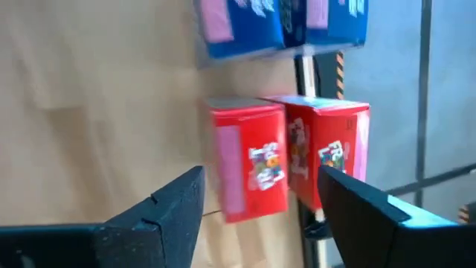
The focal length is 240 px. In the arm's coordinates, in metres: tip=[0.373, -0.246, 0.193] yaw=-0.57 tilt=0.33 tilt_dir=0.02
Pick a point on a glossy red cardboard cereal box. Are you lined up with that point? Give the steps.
Glossy red cardboard cereal box: at (248, 119)
Going straight down, the gripper lands at: (245, 156)
Gap right in the image ≈ 0.003 m
Gap up in the image ≈ 0.022 m
Image right, in the arm's axes = (cos(yaw), sin(yaw)) = (cos(-0.57), sin(-0.57)) = (0.842, -0.540)
Image up, in the arm's axes = (-sin(yaw), cos(yaw)) = (0.540, 0.842)
Move = gap right × image right + gap up × image up = 0.003 × (0.842, -0.540) + 0.022 × (0.540, 0.842) = (0.014, 0.017) m
New position = tip + move = (0.373, -0.246) + (0.014, 0.017) = (0.387, -0.229) m
Length of the move = √(0.014² + 0.017²) = 0.022 m
Lined up (within 0.02 m)? 0.022 ≥ 0.02, so no
